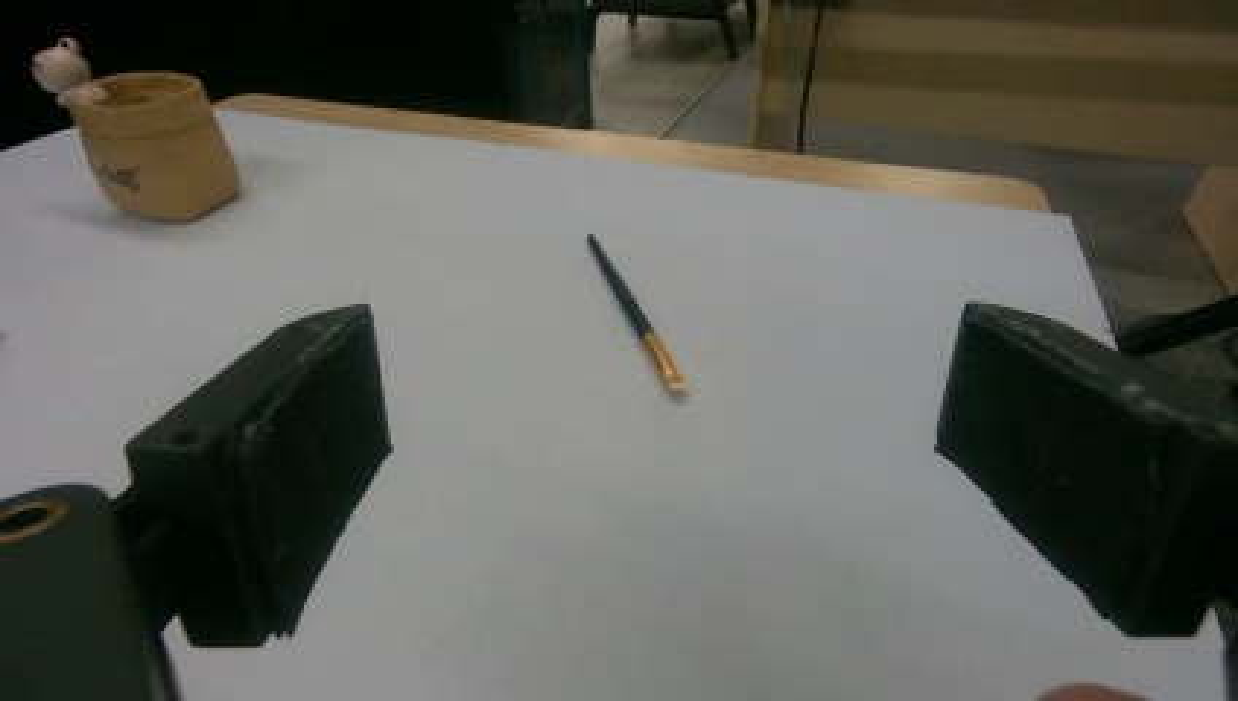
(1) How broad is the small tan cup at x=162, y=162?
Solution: 7.8 centimeters
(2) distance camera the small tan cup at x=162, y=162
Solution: 39.3 centimeters
